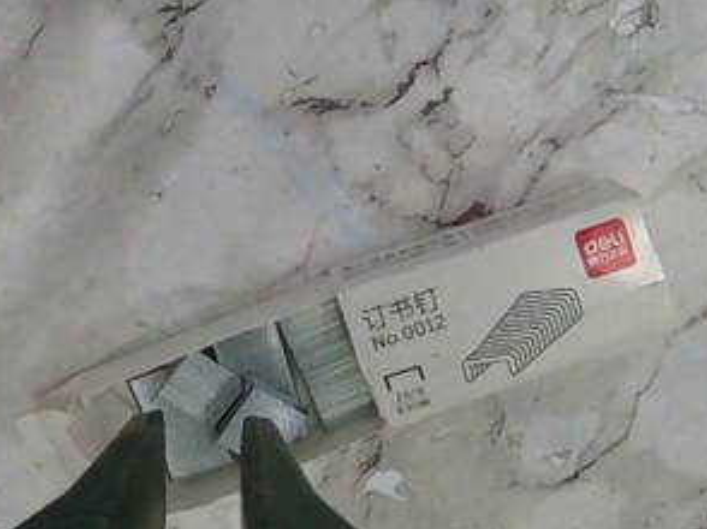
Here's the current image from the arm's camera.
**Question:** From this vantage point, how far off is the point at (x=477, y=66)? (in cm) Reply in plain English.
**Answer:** I'd say 17.6 centimeters.

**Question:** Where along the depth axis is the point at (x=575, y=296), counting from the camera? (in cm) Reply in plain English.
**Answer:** Depth: 16.6 centimeters.

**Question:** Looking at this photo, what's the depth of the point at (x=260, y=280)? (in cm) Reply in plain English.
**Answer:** Roughly 17.9 centimeters from the viewpoint.

